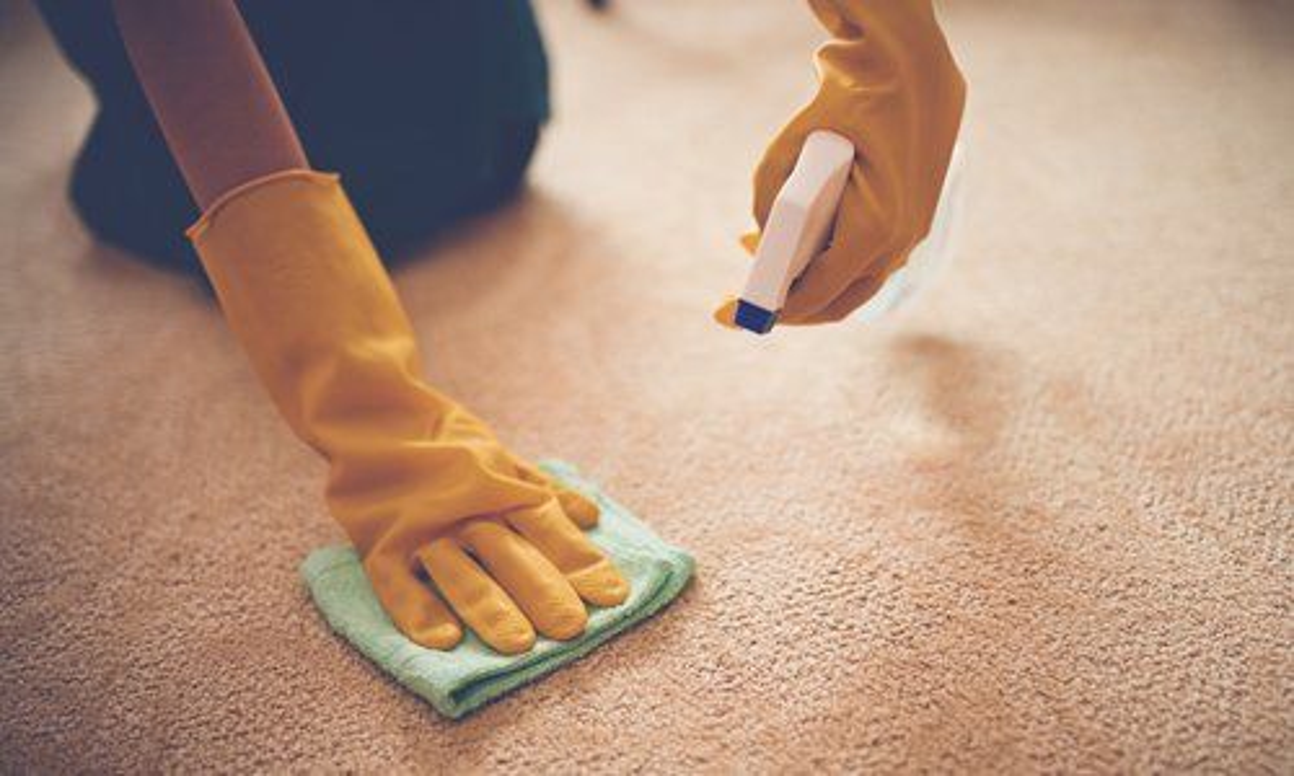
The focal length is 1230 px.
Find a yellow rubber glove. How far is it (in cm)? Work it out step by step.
Position in the image: (397, 430)
Edges: (231, 192), (552, 637)
Size in the image = √((552 − 231)² + (637 − 192)²) = 549 px
Physical size ≈ 27.0 cm
Distance from the camera = focal length × physical size ÷ size in the image = 1230 × 27.0 ÷ 549 = 60.5 cm
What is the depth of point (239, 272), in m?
0.597
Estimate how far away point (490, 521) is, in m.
0.614
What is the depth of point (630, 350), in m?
0.773
